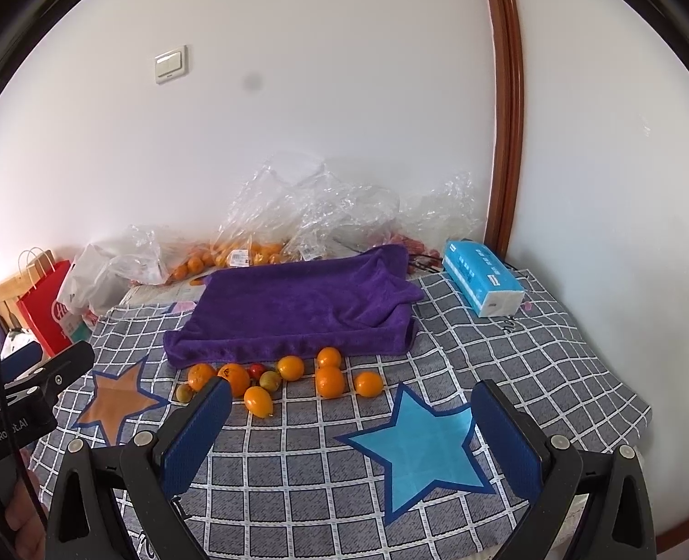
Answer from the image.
**From this vantage point, how far off is the tissue pack near (481, 278)? Use centimeters. No need to be exact.**
41 cm

**From this vantage point, how far off is the light blue star near (422, 450)? Use centimeters. No need to be exact.**
25 cm

**From this vantage point, how far off is point (426, 493)? Use centimeters. No need to be exact.**
21 cm

**From this vantage point, how far off is point (146, 185)? Use centimeters. No need to be exact.**
57 cm

**From this vantage point, how far off is point (512, 384)? Use centimeters. No need to be exact.**
30 cm

**From this vantage point, how far off is point (386, 340)? Use centimeters. No need to be exact.**
36 cm

